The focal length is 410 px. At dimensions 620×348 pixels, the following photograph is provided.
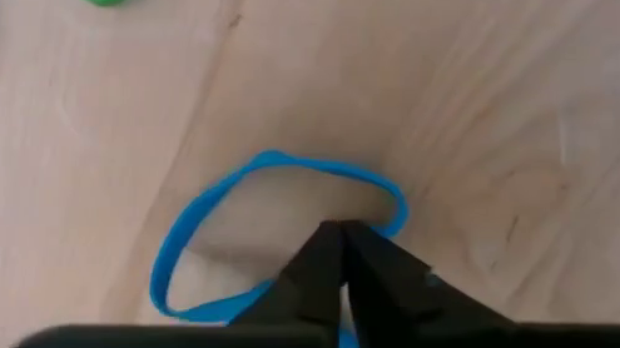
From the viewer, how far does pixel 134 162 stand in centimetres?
10.6

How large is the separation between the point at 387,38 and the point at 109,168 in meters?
0.079

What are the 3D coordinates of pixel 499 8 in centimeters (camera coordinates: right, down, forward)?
(3.8, -3.4, 8.3)

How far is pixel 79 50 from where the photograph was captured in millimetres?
98

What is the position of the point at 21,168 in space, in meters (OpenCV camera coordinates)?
(-0.081, -0.002, 0.112)

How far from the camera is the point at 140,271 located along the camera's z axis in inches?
4.66

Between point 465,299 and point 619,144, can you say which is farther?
point 619,144

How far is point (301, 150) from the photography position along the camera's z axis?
99 millimetres

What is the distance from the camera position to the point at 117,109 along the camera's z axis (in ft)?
0.334

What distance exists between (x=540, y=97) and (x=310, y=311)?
67 mm

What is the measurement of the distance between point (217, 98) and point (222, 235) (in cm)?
3.8

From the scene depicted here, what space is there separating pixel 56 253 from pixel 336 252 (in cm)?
9.0

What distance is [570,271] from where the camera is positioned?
10.0 centimetres

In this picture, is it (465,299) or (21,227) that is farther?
(21,227)

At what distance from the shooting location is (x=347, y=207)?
0.335 feet

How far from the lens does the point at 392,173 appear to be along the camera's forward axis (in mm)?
98

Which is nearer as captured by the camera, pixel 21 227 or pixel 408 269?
pixel 408 269

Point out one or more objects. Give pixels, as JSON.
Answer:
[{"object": "blue rubber band", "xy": [227, 197]}]
